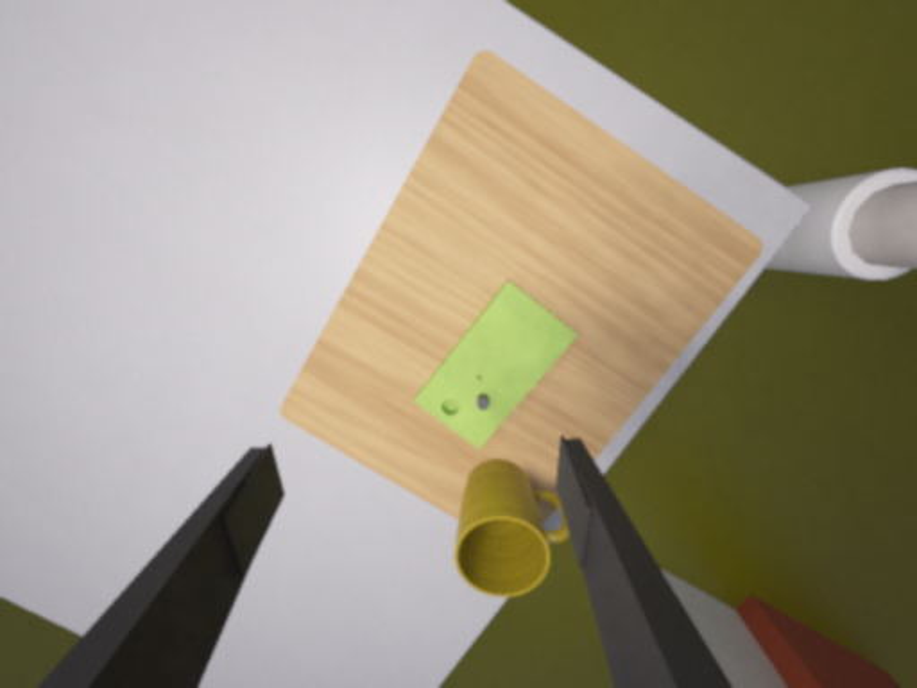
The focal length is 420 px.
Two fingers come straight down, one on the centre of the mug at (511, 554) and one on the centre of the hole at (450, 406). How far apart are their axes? approximately 11.0cm
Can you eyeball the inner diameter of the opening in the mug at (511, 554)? approximately 7.4cm
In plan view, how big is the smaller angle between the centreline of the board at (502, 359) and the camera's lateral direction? approximately 53°
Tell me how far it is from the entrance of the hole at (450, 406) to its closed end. approximately 1.4cm
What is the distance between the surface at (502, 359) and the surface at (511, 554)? approximately 18.7cm
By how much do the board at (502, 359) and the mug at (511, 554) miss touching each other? approximately 2.1cm
